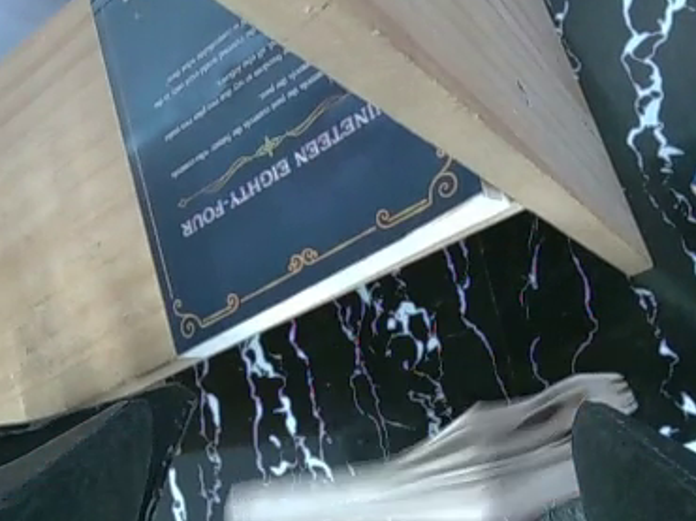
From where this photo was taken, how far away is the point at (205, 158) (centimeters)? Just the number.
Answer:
30.0
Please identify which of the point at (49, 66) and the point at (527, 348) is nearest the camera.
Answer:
point at (49, 66)
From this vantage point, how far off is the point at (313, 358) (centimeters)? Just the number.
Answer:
53.7
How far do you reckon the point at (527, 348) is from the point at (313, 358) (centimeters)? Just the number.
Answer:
16.1
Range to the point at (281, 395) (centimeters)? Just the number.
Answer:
54.7
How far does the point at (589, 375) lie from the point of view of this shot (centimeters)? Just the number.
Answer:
43.4
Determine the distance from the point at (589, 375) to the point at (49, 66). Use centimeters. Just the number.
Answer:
34.4
